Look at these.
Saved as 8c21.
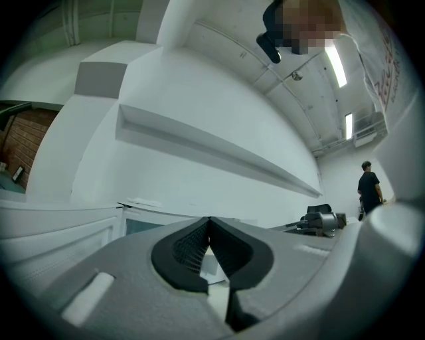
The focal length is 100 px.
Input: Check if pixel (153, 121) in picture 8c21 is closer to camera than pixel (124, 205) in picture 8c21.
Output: no
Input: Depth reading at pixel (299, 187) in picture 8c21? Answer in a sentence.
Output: The camera sees pixel (299, 187) in picture 8c21 at a depth of 61.0 inches.
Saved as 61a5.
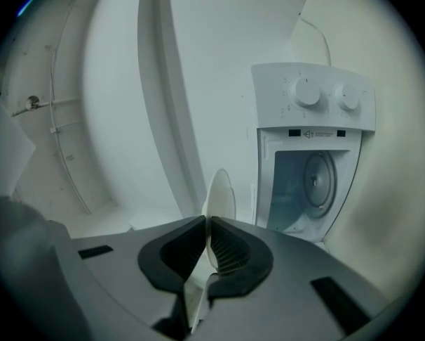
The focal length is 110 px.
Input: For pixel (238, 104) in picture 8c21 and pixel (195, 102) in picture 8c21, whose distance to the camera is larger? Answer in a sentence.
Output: Between pixel (238, 104) in picture 8c21 and pixel (195, 102) in picture 8c21, the more distant from the lens is pixel (238, 104) in picture 8c21.
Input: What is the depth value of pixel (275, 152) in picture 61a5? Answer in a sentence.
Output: Pixel (275, 152) in picture 61a5 has a depth from the camera of 7.0 inches.
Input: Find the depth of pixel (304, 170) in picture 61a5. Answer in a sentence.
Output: Pixel (304, 170) in picture 61a5 sits 14.6 inches from the camera.
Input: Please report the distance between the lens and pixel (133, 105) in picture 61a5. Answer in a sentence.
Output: The camera sees pixel (133, 105) in picture 61a5 at a depth of 17.2 inches.
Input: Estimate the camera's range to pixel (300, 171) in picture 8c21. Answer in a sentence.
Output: The range from the camera to pixel (300, 171) in picture 8c21 is 53.1 inches.
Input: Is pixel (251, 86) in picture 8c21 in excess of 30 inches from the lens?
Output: yes
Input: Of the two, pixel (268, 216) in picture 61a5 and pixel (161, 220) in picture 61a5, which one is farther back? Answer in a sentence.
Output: Given pixel (268, 216) in picture 61a5 and pixel (161, 220) in picture 61a5, the farther one from the lens is pixel (161, 220) in picture 61a5.
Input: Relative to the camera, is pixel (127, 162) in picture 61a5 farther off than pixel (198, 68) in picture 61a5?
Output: yes
